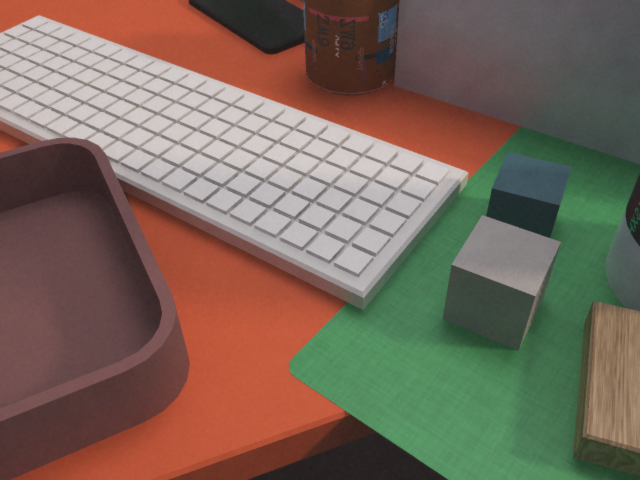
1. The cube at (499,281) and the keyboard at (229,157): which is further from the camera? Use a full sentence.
Between the cube at (499,281) and the keyboard at (229,157), the one lying at greater depth is the keyboard.
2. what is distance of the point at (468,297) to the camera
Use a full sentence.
The range from the camera to the point at (468,297) is 338 mm.
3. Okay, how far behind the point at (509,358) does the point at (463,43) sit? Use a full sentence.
In this image, the point at (463,43) is behind the point at (509,358) by roughly 137 mm.
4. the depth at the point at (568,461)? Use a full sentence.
The range from the camera to the point at (568,461) is 298 mm.
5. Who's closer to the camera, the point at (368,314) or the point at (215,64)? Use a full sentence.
Of the point at (368,314) and the point at (215,64), the lower depth value goes to the point at (368,314).
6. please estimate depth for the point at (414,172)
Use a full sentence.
The point at (414,172) is at a depth of 430 mm.
